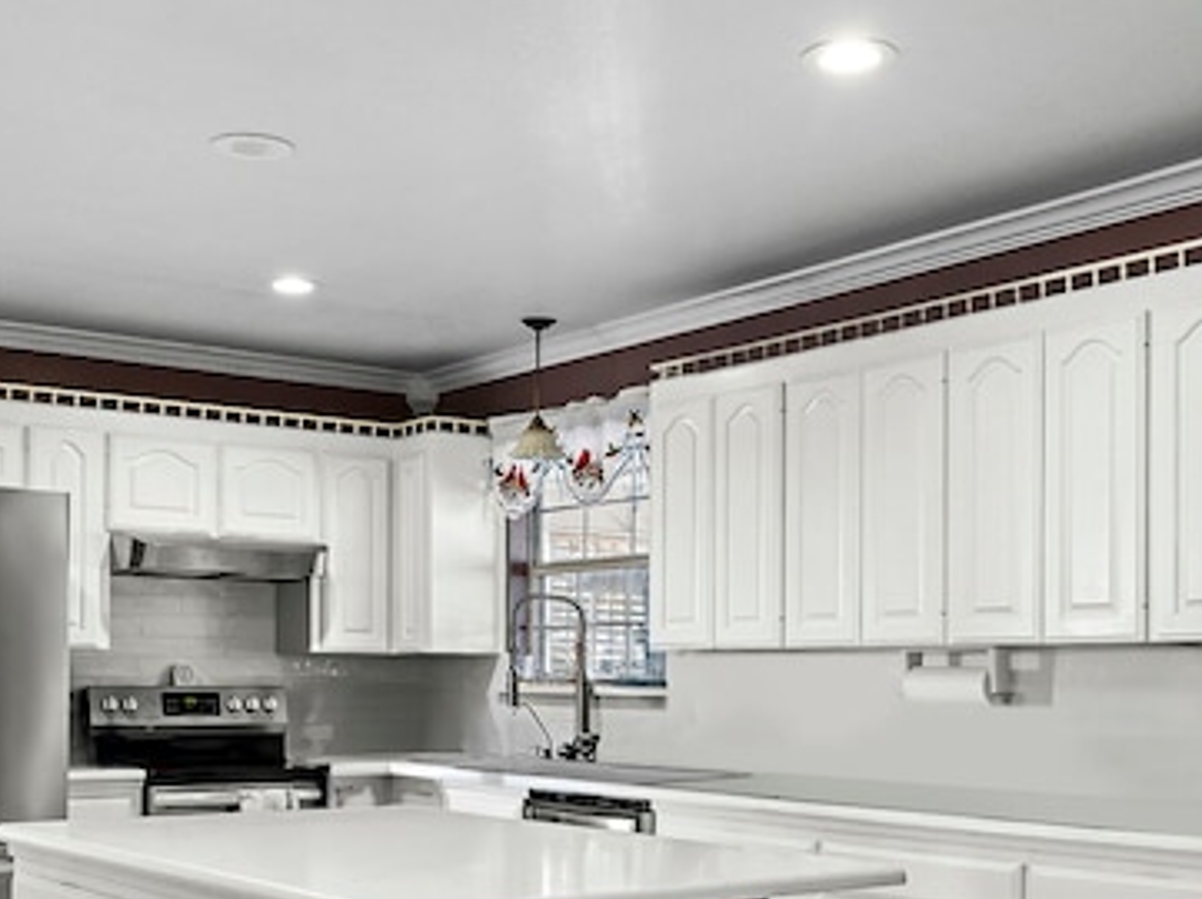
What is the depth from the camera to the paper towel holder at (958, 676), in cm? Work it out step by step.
Opposite edges: (903, 676), (1012, 676)
Actual size across the line of sight ≈ 29.1 cm
Size in the image = 1012 − 903 = 109 px
Focal length ≈ 1700 px
Distance = focal length × actual size ÷ size in the image = 1700 × 29.1 ÷ 109 = 453.9 cm
